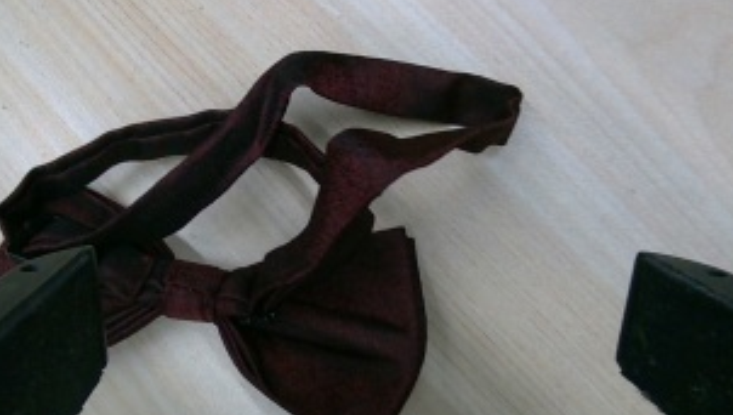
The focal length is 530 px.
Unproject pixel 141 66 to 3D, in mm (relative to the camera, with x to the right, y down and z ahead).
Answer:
(-70, -44, 160)

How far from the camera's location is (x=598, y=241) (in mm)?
150

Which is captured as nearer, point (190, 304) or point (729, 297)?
point (729, 297)

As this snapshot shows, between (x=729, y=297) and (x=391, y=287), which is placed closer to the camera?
(x=729, y=297)

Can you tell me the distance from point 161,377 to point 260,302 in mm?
44

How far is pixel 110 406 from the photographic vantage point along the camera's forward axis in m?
0.146

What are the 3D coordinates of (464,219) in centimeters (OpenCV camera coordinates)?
(2.7, 0.4, 15.2)

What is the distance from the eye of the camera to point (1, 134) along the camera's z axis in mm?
158

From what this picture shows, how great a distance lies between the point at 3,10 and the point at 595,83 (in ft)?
0.606

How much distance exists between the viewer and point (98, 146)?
0.487ft

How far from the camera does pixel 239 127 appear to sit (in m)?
0.138

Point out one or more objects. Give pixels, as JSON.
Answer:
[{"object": "dark maroon bow tie", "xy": [285, 294]}]

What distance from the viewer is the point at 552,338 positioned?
147mm

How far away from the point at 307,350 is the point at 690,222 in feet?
0.355

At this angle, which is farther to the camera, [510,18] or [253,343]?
[510,18]

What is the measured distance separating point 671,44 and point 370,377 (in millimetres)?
123

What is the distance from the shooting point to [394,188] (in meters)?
0.153

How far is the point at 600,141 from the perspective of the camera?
0.503 feet
